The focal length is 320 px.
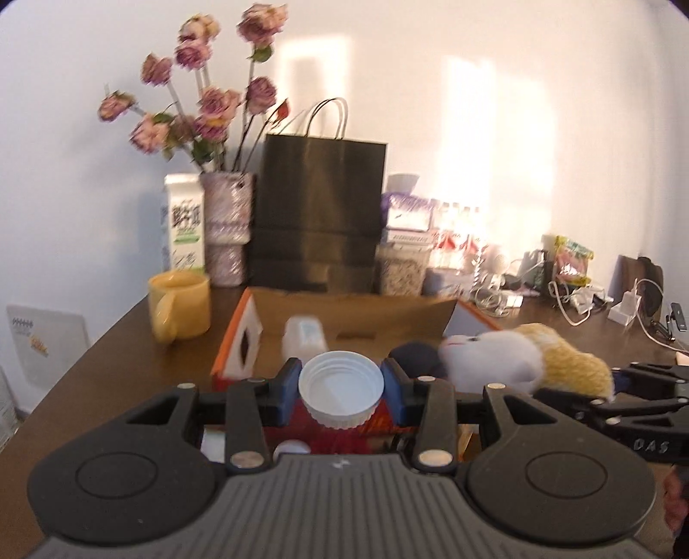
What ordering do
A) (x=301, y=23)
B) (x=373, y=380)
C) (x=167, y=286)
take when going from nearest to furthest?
(x=373, y=380), (x=167, y=286), (x=301, y=23)

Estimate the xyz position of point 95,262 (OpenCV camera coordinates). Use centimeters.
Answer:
(-68.3, -6.7, 69.9)

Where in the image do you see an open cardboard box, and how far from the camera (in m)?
(358, 311), 0.477 m

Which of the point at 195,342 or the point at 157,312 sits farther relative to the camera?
the point at 195,342

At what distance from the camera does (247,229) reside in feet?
2.114

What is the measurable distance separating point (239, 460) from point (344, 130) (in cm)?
76.1

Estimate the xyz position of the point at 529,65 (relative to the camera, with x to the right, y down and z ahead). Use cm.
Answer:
(57.3, -68.2, 68.3)

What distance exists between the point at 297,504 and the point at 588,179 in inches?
47.99

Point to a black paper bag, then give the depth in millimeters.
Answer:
(321, 215), 651 millimeters

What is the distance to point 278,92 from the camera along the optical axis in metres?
0.652

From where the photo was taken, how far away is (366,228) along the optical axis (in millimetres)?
661

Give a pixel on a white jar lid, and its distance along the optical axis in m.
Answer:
[341,389], 0.128 m

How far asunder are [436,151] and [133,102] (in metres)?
0.717

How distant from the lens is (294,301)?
457mm

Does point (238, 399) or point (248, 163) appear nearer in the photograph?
point (238, 399)

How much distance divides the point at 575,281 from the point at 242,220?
1.000 metres

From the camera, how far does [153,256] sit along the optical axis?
28.43 inches

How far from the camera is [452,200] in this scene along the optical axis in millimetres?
786

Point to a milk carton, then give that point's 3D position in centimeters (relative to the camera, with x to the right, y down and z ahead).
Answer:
[184, 223], at (-30.1, -12.1, 55.5)

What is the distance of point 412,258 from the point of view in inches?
27.28

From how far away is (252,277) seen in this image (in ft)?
2.191

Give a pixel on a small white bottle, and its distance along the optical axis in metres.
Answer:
(304, 338), 0.328 metres

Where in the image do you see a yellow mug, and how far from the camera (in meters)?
(179,311), 0.402 meters
